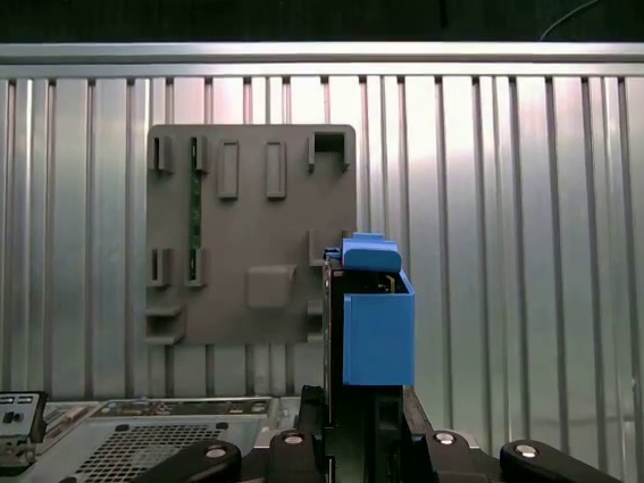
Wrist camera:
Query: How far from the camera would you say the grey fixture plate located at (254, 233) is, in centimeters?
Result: The camera is 44.2 centimeters from the grey fixture plate located at (254, 233).
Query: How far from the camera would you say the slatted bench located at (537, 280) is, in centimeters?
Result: The camera is 46.1 centimeters from the slatted bench located at (537, 280).
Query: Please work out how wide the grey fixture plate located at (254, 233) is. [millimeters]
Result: Just about 192 millimeters.
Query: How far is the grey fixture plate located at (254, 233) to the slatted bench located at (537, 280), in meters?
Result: approx 0.292 meters
